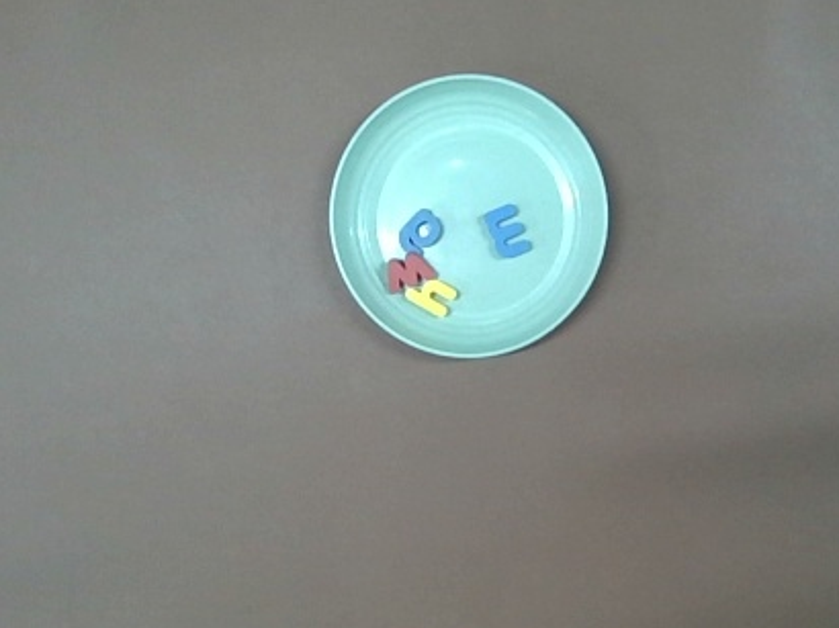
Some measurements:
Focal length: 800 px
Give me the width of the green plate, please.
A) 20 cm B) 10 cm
A) 20 cm
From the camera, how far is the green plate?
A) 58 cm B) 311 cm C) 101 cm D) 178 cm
A) 58 cm
